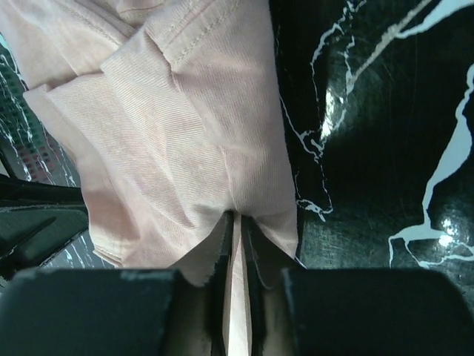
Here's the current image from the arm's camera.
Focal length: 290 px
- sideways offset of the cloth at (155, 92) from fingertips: left 3.5 cm
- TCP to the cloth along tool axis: 3.1 cm
